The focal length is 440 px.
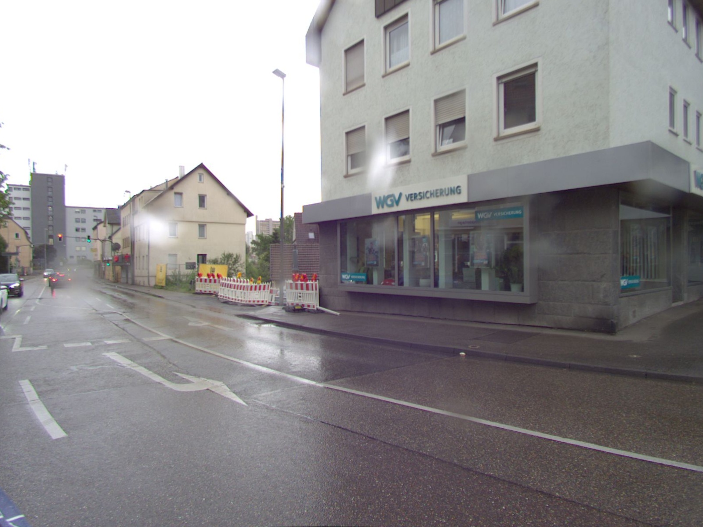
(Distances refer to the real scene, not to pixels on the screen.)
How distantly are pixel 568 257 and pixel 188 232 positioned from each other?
38.1m

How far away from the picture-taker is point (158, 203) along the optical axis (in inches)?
1572

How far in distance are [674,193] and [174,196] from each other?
127 feet

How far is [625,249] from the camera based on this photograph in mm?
9223

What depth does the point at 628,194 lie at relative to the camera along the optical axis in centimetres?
990

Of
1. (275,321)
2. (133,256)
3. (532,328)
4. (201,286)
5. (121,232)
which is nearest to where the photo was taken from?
(532,328)

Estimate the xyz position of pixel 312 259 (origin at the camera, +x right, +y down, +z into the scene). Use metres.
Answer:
(-3.48, -0.35, 38.45)

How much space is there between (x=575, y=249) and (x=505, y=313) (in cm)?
217

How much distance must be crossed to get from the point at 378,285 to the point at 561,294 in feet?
17.3

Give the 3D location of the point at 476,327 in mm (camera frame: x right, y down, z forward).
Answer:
(2969, 1496, 10678)

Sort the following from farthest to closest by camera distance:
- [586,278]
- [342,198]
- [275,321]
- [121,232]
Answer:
[121,232], [342,198], [275,321], [586,278]

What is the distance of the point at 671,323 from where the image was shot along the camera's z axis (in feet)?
31.2

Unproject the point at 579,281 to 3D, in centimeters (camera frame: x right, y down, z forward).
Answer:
(478, 37, 954)

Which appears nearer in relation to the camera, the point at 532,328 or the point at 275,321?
the point at 532,328

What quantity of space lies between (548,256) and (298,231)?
45869 mm

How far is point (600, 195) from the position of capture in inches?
361

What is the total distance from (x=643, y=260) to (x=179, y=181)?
3791cm

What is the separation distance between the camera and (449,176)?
39.2ft

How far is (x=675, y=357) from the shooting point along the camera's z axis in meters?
7.23

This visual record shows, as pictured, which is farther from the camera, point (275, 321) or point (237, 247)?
point (237, 247)

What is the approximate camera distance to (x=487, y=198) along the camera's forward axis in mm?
10507

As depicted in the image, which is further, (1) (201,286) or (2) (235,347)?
(2) (235,347)

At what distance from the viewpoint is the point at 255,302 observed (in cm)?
2026
